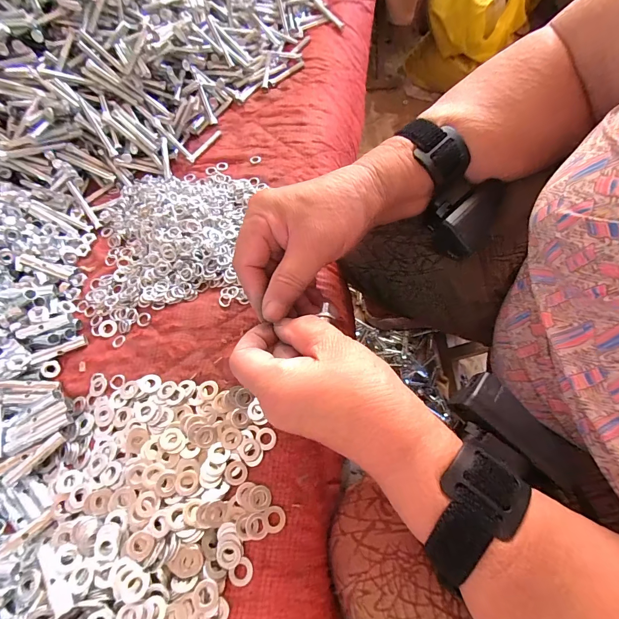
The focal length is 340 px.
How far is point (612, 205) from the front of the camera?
0.177 meters

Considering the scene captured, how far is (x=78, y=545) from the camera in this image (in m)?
0.219

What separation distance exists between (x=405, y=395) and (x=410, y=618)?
11.9 cm

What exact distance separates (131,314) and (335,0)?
0.543 m

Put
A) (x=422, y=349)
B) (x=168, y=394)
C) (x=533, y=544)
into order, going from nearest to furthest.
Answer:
(x=533, y=544) < (x=168, y=394) < (x=422, y=349)

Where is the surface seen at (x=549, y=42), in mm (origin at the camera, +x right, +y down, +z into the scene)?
(172, -191, 243)

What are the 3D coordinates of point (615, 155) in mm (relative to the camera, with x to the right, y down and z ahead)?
(164, -82, 182)

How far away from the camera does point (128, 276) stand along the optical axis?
0.316 m

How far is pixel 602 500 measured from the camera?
20.4 cm

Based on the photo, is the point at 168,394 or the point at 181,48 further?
the point at 181,48

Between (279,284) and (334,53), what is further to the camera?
(334,53)

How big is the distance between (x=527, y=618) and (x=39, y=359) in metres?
0.361

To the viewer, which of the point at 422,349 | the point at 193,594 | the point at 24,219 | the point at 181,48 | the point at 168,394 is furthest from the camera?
the point at 422,349

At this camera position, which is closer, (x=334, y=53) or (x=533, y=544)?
(x=533, y=544)

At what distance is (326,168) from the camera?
0.375 m

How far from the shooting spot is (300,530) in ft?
0.759

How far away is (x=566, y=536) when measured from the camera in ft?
0.512

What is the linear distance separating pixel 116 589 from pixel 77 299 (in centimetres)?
23.3

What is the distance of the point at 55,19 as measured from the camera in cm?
35.3

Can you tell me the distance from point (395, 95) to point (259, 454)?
1.086m

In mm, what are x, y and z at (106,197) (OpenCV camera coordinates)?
(-219, -121, 368)

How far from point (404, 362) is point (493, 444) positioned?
0.472m

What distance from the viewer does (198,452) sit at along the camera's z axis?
251 millimetres
